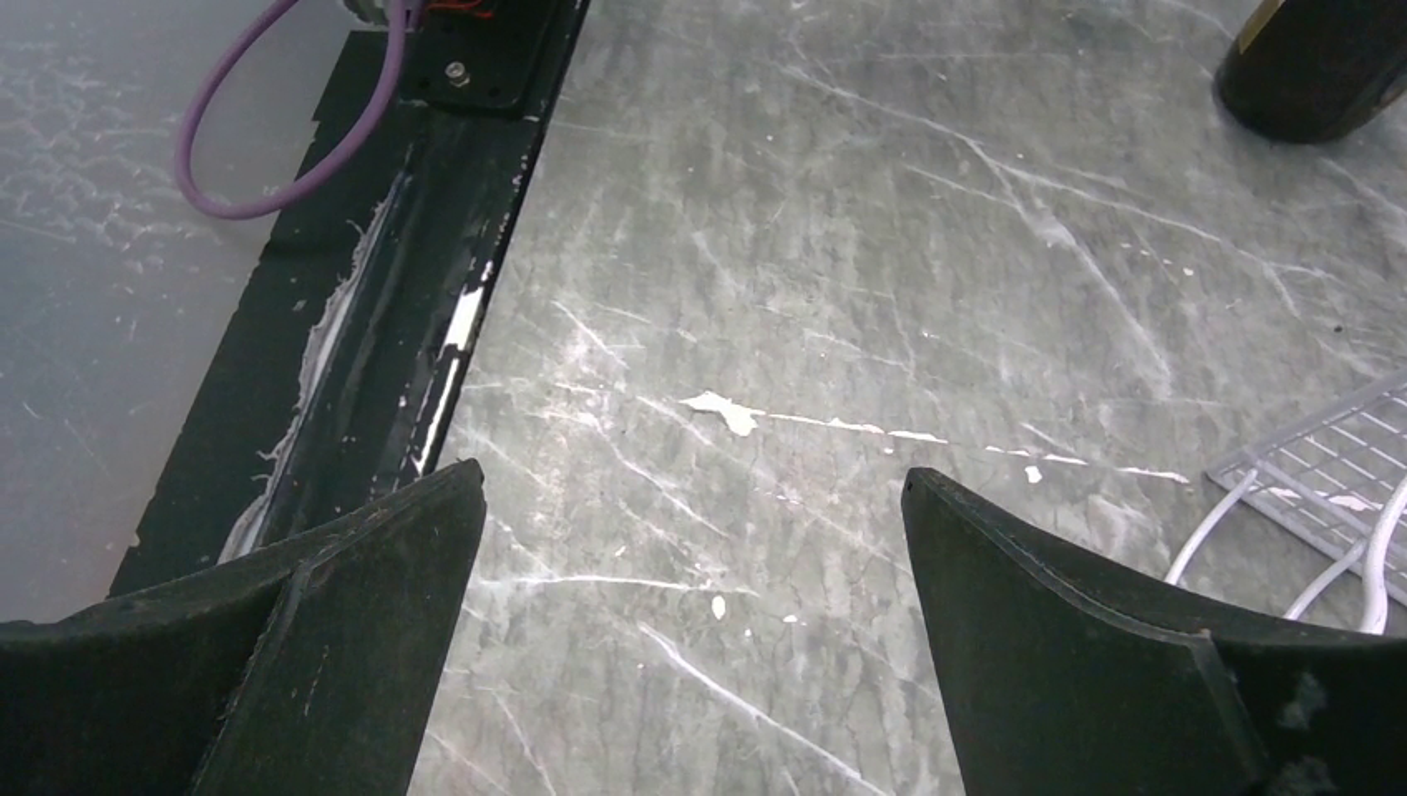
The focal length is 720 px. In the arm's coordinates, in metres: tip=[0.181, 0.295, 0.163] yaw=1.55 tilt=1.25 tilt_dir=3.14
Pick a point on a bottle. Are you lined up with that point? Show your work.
Bottle: at (1311, 73)
Spot straight below the gripper: (721, 583)
Offset right in the picture ≈ 0.268 m
Offset up in the picture ≈ 0.218 m
Picture right, in the arm's axes = (cos(yaw), sin(yaw)) = (cos(1.55), sin(1.55)) = (0.021, 1.000)
Picture up, in the arm's axes = (-sin(yaw), cos(yaw)) = (-1.000, 0.021)
Move = offset right × picture right + offset up × picture up = 0.268 × (0.021, 1.000) + 0.218 × (-1.000, 0.021) = (-0.212, 0.273) m
Goal = tip + move = (0.181, 0.295) + (-0.212, 0.273) = (-0.031, 0.568) m
Distance to move = √((-0.212)² + 0.273²) = 0.346 m
Lined up (within 0.02 m)? 0.346 ≥ 0.02, so no
